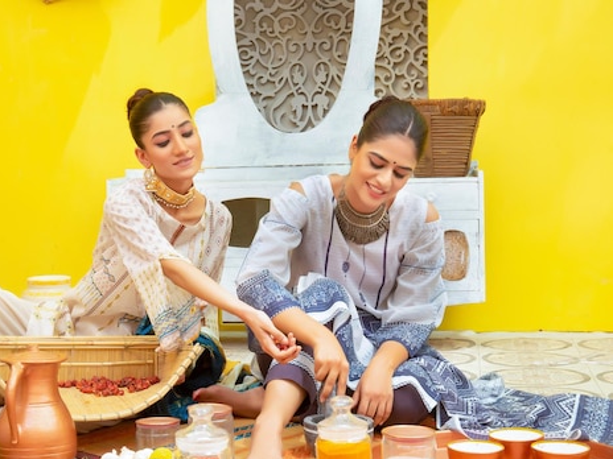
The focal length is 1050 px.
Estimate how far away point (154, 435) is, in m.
2.396
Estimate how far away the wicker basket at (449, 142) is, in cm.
390.0
